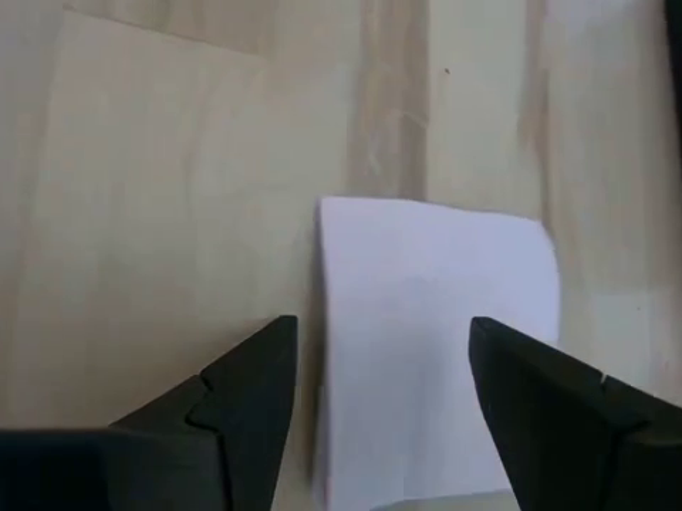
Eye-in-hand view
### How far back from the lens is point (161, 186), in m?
0.094 meters

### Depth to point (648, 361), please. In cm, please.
15.8 centimeters

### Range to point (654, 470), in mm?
51 millimeters

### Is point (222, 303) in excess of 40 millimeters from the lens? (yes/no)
yes

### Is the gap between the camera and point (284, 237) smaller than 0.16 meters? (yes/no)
yes

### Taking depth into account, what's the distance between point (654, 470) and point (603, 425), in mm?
8 millimeters

